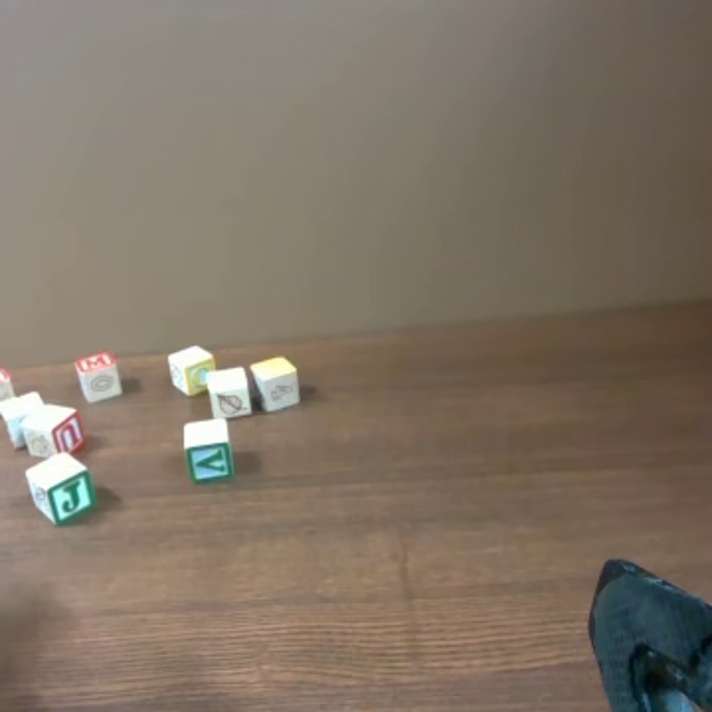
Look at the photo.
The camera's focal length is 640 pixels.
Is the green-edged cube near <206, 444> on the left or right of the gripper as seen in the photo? left
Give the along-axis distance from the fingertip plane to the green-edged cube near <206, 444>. 29.5 centimeters
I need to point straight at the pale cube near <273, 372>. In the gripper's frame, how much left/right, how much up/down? 1.0 centimeters left; 15.6 centimeters down
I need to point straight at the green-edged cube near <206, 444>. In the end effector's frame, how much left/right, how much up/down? 5.3 centimeters left; 16.2 centimeters down
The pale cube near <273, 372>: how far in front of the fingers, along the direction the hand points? 39.0 centimeters
